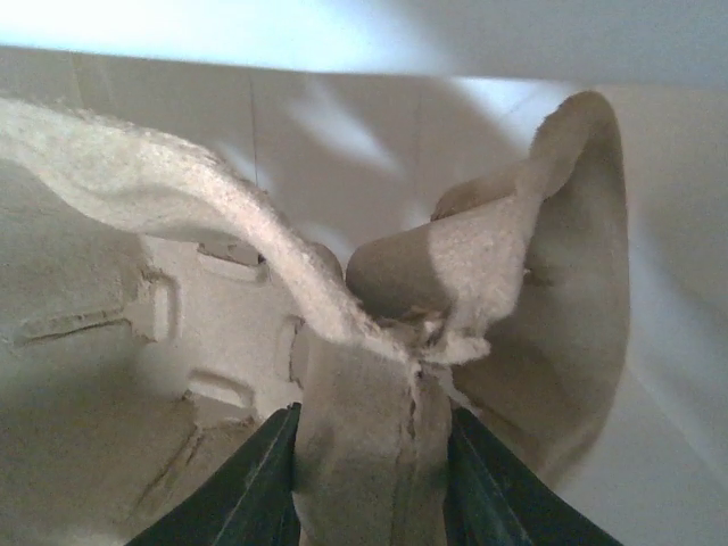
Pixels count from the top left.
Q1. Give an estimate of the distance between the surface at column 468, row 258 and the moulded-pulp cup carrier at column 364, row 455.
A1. 1.5 inches

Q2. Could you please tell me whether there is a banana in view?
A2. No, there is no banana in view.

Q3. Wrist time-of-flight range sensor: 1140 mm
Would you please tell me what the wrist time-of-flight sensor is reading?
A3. The wrist time-of-flight sensor is reading 1140 mm.

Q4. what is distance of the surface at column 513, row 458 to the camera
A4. 2.6 inches

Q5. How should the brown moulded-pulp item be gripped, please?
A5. Gently, to avoid crushing or tearing it.

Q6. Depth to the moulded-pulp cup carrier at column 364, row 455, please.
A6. 2.9 inches

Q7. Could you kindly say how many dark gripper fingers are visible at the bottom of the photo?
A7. Two fingers.

